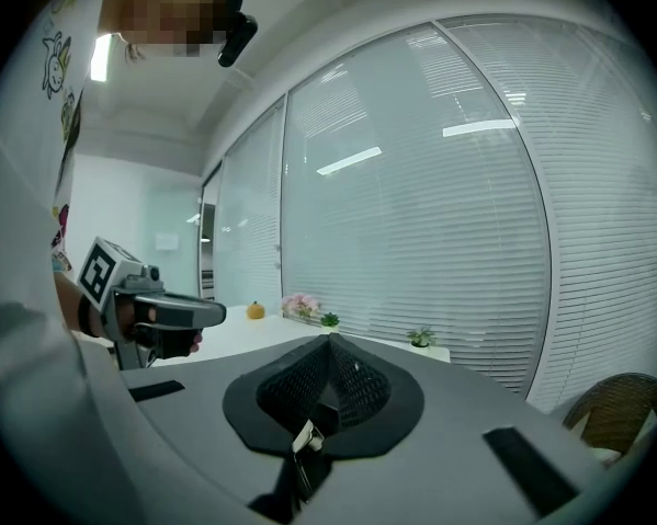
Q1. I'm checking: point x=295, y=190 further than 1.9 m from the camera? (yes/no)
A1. no

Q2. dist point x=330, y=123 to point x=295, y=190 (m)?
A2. 0.390 m

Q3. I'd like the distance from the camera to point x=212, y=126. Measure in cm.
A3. 210.0 cm

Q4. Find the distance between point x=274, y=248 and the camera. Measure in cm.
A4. 89.8 cm

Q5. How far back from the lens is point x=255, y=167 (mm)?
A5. 1122 mm

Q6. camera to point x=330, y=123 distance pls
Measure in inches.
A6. 26.4 in

